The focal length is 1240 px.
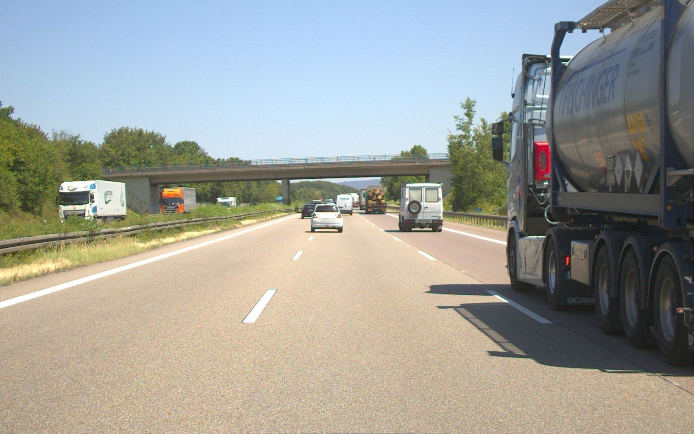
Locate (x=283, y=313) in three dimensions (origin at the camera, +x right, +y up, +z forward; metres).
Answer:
(-0.86, -1.41, 17.37)

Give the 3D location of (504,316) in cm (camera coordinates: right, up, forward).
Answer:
(221, -142, 1708)

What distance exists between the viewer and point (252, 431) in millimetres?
8409

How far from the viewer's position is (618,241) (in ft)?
53.1

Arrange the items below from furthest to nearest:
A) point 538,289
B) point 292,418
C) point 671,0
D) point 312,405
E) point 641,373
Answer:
point 538,289
point 671,0
point 641,373
point 312,405
point 292,418

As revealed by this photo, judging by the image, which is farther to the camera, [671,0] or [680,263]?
[671,0]

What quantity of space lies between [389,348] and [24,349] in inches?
153

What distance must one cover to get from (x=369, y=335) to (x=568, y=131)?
21.2ft

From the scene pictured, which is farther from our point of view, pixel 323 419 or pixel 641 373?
pixel 641 373

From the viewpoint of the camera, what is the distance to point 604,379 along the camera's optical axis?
10.9 m

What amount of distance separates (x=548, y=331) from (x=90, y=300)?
26.3 ft

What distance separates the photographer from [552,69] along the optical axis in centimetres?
1946

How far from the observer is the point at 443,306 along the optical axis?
18.6 m

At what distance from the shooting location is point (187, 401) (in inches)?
377

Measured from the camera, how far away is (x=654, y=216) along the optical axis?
12.5 metres

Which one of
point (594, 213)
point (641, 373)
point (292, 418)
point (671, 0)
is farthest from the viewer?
point (594, 213)

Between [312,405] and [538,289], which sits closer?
[312,405]

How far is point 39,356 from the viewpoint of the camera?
1251 centimetres

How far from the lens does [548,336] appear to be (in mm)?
14536

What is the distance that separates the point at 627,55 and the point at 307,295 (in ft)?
27.5

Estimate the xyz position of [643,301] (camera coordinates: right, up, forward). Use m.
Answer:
(3.14, -0.93, 13.03)

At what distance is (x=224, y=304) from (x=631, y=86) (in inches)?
315

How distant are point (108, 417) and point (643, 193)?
632 cm
